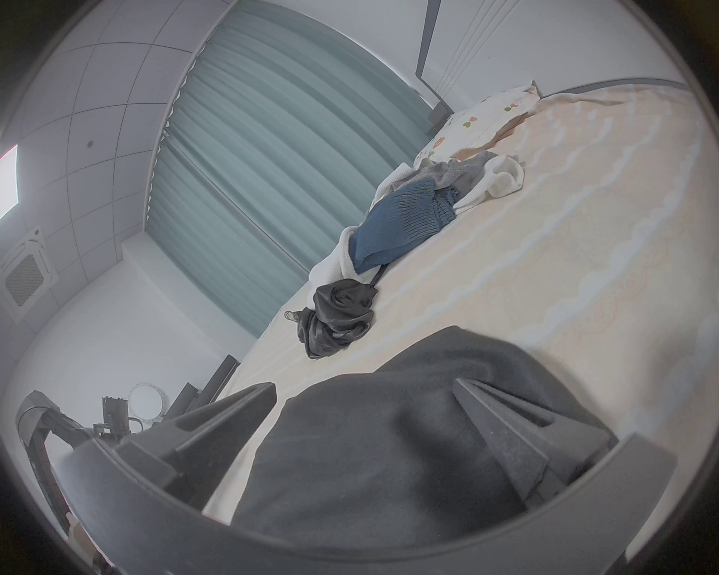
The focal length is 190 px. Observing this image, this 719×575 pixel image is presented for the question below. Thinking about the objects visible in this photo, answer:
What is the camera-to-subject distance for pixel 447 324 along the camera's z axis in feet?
0.52

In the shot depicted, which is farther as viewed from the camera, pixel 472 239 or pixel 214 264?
pixel 214 264

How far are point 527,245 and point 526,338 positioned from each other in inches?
3.64

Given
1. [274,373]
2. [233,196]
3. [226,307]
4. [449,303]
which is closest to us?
[449,303]

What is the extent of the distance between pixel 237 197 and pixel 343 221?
106.1 cm

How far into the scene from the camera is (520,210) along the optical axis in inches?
6.56

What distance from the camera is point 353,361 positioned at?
22.8 centimetres

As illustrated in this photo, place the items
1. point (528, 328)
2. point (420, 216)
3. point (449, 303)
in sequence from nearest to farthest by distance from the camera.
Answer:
point (528, 328) < point (449, 303) < point (420, 216)

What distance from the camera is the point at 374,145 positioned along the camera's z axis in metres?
1.19

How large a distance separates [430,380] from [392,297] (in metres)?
0.17

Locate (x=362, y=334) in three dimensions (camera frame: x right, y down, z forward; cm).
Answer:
(0.4, 6.3, 26.1)

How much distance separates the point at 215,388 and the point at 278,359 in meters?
2.41

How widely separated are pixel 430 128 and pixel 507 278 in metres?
1.45

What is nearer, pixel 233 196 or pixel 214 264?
pixel 233 196

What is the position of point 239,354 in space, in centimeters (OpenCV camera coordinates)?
(-168.5, 92.8, 238.7)

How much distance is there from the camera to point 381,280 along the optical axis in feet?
1.14

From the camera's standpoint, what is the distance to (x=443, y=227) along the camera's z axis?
1.000 feet

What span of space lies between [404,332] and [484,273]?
0.10 m

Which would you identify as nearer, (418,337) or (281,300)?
(418,337)

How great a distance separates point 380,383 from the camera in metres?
0.12

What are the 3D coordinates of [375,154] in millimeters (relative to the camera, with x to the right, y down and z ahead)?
(114, -965, 1225)

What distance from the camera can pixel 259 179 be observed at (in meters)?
1.43

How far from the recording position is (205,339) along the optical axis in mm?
2204
